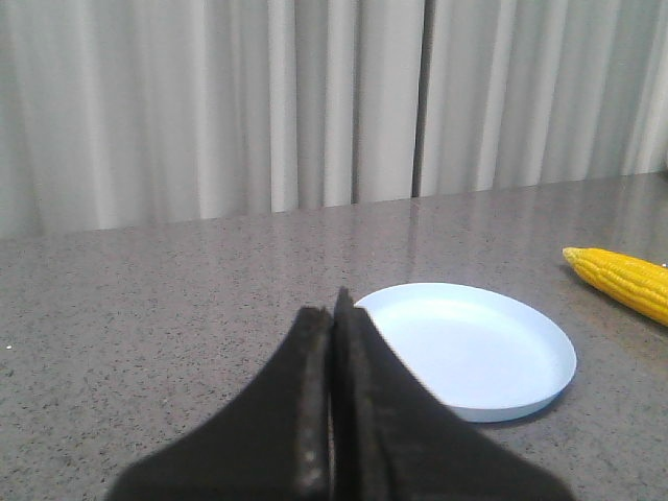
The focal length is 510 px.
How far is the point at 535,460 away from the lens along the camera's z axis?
1.058ft

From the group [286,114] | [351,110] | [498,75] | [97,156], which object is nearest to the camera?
[97,156]

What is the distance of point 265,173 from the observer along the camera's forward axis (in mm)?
782

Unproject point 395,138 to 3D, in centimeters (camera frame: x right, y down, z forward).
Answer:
(9.8, -14.5, 83.3)

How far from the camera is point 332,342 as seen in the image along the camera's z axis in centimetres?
11.0

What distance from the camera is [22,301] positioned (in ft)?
1.683

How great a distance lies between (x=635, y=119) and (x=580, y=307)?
0.678 m

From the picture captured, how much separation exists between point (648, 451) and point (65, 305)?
501 mm

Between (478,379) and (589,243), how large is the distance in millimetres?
373

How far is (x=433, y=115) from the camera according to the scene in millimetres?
847

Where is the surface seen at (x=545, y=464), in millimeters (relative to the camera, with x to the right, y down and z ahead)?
(130, 147, 320)

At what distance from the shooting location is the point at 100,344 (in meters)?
0.439

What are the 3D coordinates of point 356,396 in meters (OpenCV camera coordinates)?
(0.003, 0.026, 0.079)

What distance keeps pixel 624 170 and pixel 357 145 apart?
591mm

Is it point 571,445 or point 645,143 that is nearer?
point 571,445

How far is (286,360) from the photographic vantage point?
89mm

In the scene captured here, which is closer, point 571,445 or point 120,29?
point 571,445

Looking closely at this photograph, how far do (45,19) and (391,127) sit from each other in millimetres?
494

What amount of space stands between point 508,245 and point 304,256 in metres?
0.267

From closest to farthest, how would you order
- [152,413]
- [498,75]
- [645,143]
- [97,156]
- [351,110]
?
[152,413] < [97,156] < [351,110] < [498,75] < [645,143]

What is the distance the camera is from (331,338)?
0.352 feet

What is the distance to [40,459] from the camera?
31.8 centimetres

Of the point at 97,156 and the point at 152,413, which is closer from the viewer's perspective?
the point at 152,413
